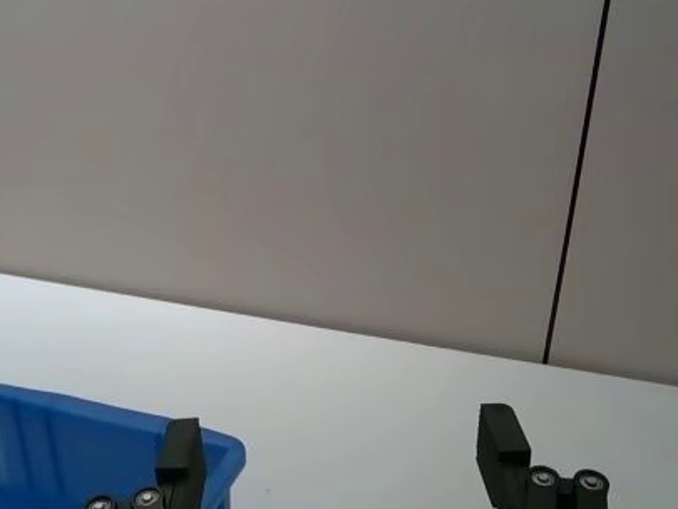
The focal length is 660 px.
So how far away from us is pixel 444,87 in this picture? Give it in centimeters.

about 52 cm

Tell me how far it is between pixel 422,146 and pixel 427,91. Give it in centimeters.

about 4 cm

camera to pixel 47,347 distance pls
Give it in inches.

about 22 in

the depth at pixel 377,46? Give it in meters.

about 0.52 m

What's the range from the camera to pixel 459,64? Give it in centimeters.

about 51 cm

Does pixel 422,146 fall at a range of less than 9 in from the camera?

no

